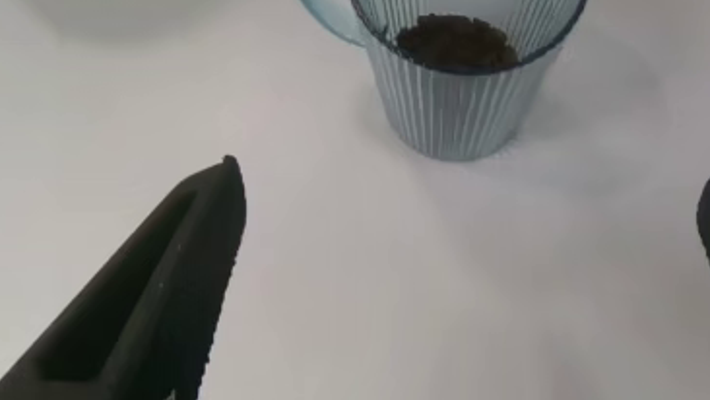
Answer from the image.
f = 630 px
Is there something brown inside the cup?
Yes, there is.
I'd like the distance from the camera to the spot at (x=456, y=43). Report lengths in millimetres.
roughly 296 millimeters
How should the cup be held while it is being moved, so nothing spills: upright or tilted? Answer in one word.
Upright
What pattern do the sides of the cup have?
The sides of the cup have ridges running up and down.
